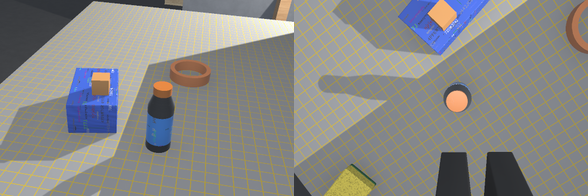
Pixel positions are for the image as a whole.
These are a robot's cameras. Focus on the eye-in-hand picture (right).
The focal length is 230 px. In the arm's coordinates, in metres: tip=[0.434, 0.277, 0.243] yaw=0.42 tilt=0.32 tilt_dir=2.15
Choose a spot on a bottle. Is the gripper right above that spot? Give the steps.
Bottle: at (457, 97)
Going straight down, the gripper lands at: (466, 100)
Gap right in the image ≈ -0.012 m
Gap up in the image ≈ 0.004 m
Image right, in the arm's axes = (cos(yaw), sin(yaw)) = (cos(0.42), sin(0.42)) = (0.913, 0.408)
Image up, in the arm's axes = (-sin(yaw), cos(yaw)) = (-0.408, 0.913)
Move = gap right * image right + gap up * image up = -0.012 * (0.913, 0.408) + 0.004 * (-0.408, 0.913) = (-0.013, -0.001) m
New position = tip + move = (0.434, 0.277) + (-0.013, -0.001) = (0.421, 0.276) m
Distance to move = sqrt((-0.013)^2 + (-0.001)^2) = 0.013 m
Lined up (within 0.02 m)? 0.013 < 0.02, so yes
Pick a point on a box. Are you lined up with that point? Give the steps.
Box: at (431, 29)
Going straight down, the gripper lands at: (466, 100)
Gap right in the image ≈ -0.054 m
Gap up in the image ≈ 0.109 m
Image right, in the arm's axes = (cos(yaw), sin(yaw)) = (cos(0.42), sin(0.42)) = (0.913, 0.408)
Image up, in the arm's axes = (-sin(yaw), cos(yaw)) = (-0.408, 0.913)
Move = gap right * image right + gap up * image up = -0.054 * (0.913, 0.408) + 0.109 * (-0.408, 0.913) = (-0.094, 0.077) m
New position = tip + move = (0.434, 0.277) + (-0.094, 0.077) = (0.340, 0.354) m
Distance to move = sqrt((-0.094)^2 + 0.077^2) = 0.122 m
Lined up (within 0.02 m)? 0.122 >= 0.02, so no
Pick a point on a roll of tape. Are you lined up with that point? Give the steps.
Roll of tape: at (574, 30)
Going straight down, the gripper lands at: (466, 100)
Gap right in the image ≈ 0.184 m
Gap up in the image ≈ 0.107 m
Image right, in the arm's axes = (cos(yaw), sin(yaw)) = (cos(0.42), sin(0.42)) = (0.913, 0.408)
Image up, in the arm's axes = (-sin(yaw), cos(yaw)) = (-0.408, 0.913)
Move = gap right * image right + gap up * image up = 0.184 * (0.913, 0.408) + 0.107 * (-0.408, 0.913) = (0.124, 0.173) m
New position = tip + move = (0.434, 0.277) + (0.124, 0.173) = (0.558, 0.450) m
Distance to move = sqrt(0.124^2 + 0.173^2) = 0.213 m
Lined up (within 0.02 m)? 0.213 >= 0.02, so no
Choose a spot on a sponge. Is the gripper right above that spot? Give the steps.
Sponge: at (351, 183)
Going straight down, the gripper lands at: (466, 100)
Gap right in the image ≈ -0.219 m
Gap up in the image ≈ -0.171 m
Image right, in the arm's axes = (cos(yaw), sin(yaw)) = (cos(0.42), sin(0.42)) = (0.913, 0.408)
Image up, in the arm's axes = (-sin(yaw), cos(yaw)) = (-0.408, 0.913)
Move = gap right * image right + gap up * image up = -0.219 * (0.913, 0.408) + (-0.171) * (-0.408, 0.913) = (-0.130, -0.245) m
New position = tip + move = (0.434, 0.277) + (-0.130, -0.245) = (0.304, 0.032) m
Distance to move = sqrt((-0.130)^2 + (-0.245)^2) = 0.277 m
Lined up (within 0.02 m)? 0.277 >= 0.02, so no
